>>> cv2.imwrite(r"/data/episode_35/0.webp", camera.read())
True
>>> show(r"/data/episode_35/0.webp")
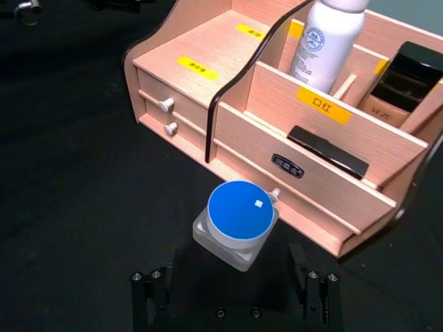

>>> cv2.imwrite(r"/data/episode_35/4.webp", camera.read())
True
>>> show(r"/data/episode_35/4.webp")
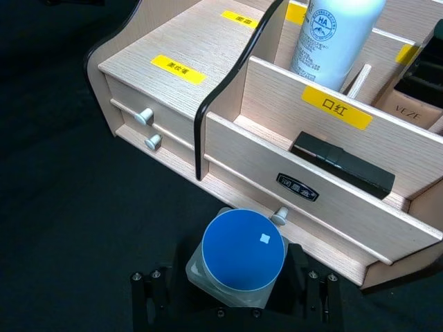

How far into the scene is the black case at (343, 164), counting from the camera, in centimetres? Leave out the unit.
20.4
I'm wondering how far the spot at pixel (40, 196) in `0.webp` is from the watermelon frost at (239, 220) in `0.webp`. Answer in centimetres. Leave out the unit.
20.1
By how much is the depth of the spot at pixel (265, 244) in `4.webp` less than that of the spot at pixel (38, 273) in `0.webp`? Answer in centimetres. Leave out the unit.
5.2
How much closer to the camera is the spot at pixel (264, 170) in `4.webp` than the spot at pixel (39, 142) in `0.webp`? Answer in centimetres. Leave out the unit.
10.9
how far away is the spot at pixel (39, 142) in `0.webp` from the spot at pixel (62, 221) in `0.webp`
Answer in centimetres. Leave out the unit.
10.9
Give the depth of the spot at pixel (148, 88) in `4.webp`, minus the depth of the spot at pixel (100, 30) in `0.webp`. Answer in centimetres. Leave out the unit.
-24.2
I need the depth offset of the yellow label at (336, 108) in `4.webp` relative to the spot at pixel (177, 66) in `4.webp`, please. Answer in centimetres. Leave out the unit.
-3.8
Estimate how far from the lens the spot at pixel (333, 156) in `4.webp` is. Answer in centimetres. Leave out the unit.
20.7
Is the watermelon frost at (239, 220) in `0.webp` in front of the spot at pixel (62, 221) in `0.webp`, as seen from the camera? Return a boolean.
true
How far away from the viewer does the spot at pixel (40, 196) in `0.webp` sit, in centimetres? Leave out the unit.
26.8
